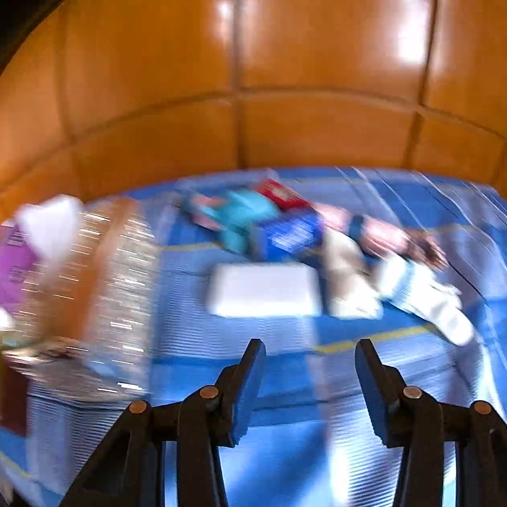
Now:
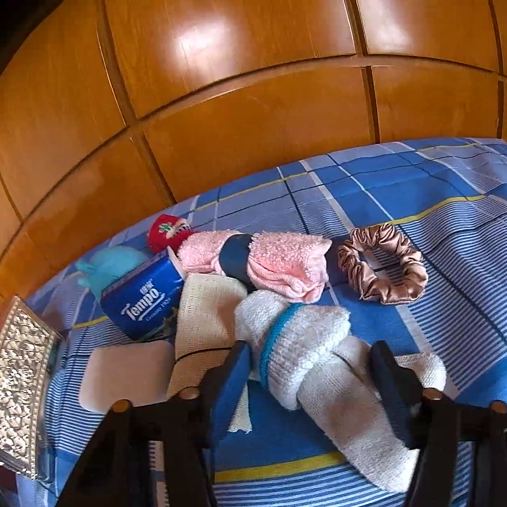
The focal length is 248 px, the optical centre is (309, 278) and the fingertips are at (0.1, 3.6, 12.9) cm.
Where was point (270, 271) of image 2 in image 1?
[382, 240]
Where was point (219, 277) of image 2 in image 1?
[346, 236]
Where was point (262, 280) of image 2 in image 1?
[376, 243]
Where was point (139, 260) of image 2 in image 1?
[271, 207]
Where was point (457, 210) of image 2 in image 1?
[459, 233]
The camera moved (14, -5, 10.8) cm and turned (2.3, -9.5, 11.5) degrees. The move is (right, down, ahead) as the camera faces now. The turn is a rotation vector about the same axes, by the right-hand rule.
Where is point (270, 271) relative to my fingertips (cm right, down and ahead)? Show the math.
In image 1: (382, 240)
Lens distortion: small
Without the rotation = (382, 240) rotated by (-2.3, 9.5, -11.5) degrees = (420, 229)
Shift in x = 420 - 270 = 150 px
Pixels from centre = 420 - 309 = 111 px
Depth = (focal length * move right - pixels from centre * move ahead) / shift = (248 * 14 - 111 * 10.8) / 150 = (3472 - 1198.8) / 150 = 2273.2 / 150 = 15.2 cm
Right of the camera = (x - centre x) * depth / focal length = (270 - 309) * 15.2 / 248 = -2.4 cm
Down from the camera = (y - centre y) * depth / focal length = (271 - 278) * 15.2 / 248 = -0.4 cm
Offset = (right, down, depth) - fingertips = (-2.4, -0.4, 15.2) - (0.1, 3.6, 12.9) = (-2.5, -4.0, 2.3) cm
Would closing now pinch that exact spot? no
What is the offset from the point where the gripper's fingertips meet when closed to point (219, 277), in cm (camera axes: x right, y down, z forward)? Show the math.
In image 1: (346, 236)
Lens distortion: small
Without the rotation = (346, 236) rotated by (-2.3, 9.5, -11.5) degrees = (380, 234)
Shift in x = 380 - 219 = 161 px
Pixels from centre = 380 - 309 = 71 px
Depth = (focal length * move right - pixels from centre * move ahead) / shift = (248 * 14 - 71 * 10.8) / 161 = (3472 - 766.8) / 161 = 2705.2 / 161 = 16.8 cm
Right of the camera ≈ -6.4 cm
Down from the camera ≈ -0.1 cm
Offset = (right, down, depth) - fingertips = (-6.4, -0.1, 16.8) - (0.1, 3.6, 12.9) = (-6.5, -3.7, 3.9) cm
Would closing now pinch that exact spot? no
